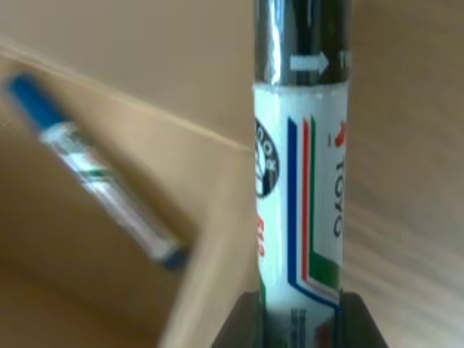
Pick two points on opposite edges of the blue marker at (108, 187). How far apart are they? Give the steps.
Real size ≈ 14.1 cm
Opposite edges: (10, 79), (180, 267)
Size in the image = √((180 - 10)² + (267 - 79)²) = 253 px
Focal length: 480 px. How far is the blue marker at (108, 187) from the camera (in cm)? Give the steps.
Distance from the camera = focal length × real size / size in the image = 480 × 14.1 / 253 = 26.8 cm
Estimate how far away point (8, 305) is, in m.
0.246
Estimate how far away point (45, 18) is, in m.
0.167
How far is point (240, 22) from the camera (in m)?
0.166
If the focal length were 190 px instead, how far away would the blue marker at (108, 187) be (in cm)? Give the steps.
Distance from the camera = focal length × real size / size in the image = 190 × 14.1 / 253 = 10.6 cm
